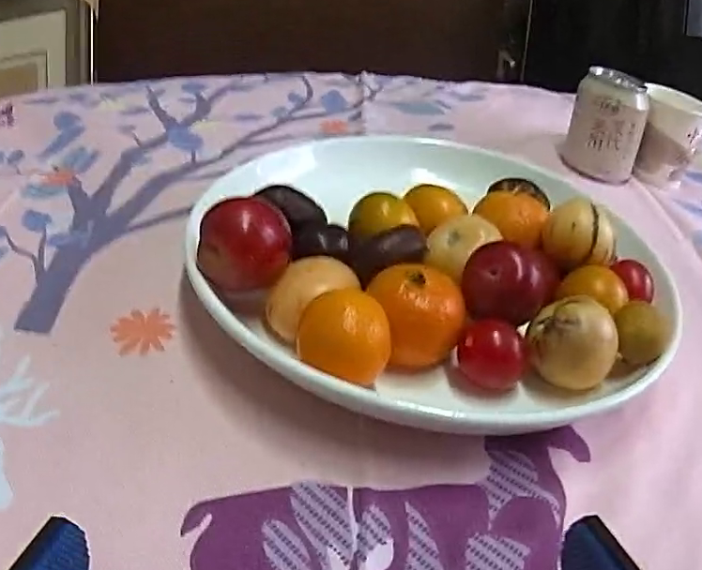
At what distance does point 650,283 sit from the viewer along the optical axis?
0.278m

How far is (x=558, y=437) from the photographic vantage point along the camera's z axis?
0.748 ft

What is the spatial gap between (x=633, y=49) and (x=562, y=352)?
1.103 m

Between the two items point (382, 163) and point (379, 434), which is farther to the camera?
point (382, 163)

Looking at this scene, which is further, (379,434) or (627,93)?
(627,93)

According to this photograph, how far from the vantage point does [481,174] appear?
0.384m

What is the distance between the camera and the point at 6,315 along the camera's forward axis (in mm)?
266

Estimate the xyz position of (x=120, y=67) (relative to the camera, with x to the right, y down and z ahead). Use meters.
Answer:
(-0.456, -0.455, 1.052)

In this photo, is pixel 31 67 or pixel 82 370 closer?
pixel 82 370

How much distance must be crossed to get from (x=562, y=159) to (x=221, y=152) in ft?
0.971

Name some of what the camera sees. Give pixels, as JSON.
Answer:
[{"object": "white oval plate", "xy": [520, 408]}]

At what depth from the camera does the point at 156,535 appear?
0.180 m

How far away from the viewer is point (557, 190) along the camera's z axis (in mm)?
364

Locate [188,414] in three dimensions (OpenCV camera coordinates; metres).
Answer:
(-0.067, 0.052, 0.226)

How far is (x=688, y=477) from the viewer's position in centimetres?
21.6

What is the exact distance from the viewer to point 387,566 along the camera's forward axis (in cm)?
18.0

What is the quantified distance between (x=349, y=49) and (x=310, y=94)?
0.638 meters

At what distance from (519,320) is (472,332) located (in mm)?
26
